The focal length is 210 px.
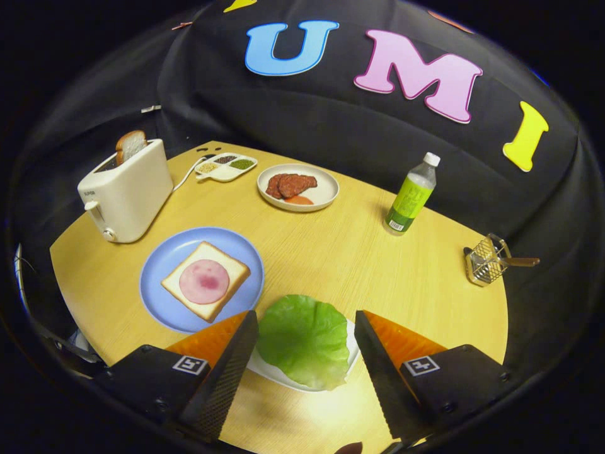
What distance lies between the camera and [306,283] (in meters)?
0.32

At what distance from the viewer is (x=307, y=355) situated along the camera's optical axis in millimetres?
198

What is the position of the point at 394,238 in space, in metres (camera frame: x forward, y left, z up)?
(0.424, -0.202, -0.028)

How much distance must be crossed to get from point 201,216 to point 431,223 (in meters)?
0.57

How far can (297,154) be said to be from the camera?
682mm

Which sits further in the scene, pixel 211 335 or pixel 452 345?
pixel 452 345

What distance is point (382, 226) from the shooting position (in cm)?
45.3

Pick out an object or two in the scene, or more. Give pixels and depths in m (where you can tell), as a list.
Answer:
- white toaster [125, 191]
- green lettuce leaf [303, 340]: 0.216 m
- white tray [282, 377]: 0.187 m
- green-labelled bottle [411, 195]: 0.357 m
- handle [523, 262]
- blue plate [161, 301]: 0.237 m

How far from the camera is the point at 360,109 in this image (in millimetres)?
489

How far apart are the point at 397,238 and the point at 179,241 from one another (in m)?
0.44

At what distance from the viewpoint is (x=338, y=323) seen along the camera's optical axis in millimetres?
236

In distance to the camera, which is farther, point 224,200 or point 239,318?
point 224,200

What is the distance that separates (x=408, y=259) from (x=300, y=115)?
22.53 inches

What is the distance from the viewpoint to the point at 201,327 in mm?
225

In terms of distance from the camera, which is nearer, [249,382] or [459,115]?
[249,382]

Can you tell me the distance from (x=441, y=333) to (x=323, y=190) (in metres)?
0.45

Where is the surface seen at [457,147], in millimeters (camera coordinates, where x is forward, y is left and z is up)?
(431, -445, 273)

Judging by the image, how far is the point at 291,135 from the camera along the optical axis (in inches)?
25.16
